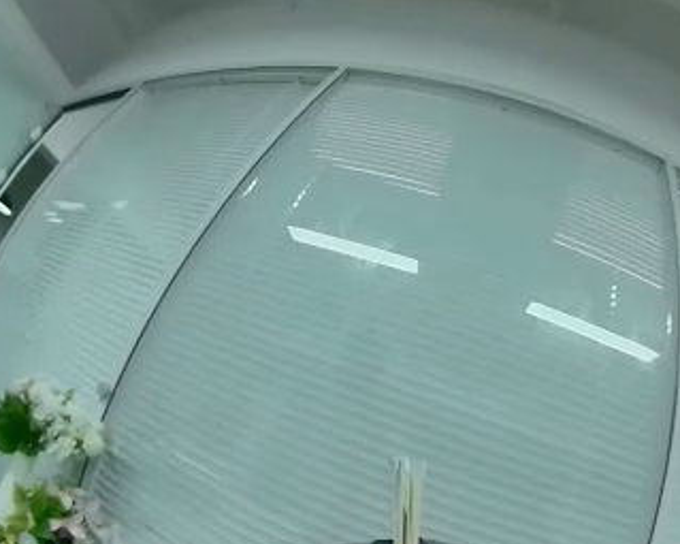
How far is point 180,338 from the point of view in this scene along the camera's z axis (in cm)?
65.4

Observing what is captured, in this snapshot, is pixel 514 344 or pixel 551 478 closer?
pixel 551 478

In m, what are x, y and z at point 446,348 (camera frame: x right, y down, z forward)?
(0.186, 0.130, 0.531)

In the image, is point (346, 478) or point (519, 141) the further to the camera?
point (519, 141)

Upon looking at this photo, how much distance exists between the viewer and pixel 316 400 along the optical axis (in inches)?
20.62

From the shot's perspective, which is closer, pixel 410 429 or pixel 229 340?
pixel 410 429

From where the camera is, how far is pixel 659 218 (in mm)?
632

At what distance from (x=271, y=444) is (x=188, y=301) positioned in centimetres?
37.3

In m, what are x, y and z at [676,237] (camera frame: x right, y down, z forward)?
(0.844, -0.159, 0.586)

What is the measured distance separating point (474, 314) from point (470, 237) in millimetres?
186

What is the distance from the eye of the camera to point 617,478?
33.3 centimetres

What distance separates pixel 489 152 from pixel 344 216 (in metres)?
0.435

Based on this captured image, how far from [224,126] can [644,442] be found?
1.428 metres

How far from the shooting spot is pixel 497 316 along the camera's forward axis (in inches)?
21.56

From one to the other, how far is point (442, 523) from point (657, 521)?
40.0 cm

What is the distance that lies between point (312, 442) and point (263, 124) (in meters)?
0.973

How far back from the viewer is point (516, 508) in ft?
1.154

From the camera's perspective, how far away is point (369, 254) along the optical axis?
677mm

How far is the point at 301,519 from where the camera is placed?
1.356ft

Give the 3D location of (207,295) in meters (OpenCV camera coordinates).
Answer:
(-0.286, 0.042, 0.700)

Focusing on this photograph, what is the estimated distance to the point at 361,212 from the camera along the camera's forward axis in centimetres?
75.1
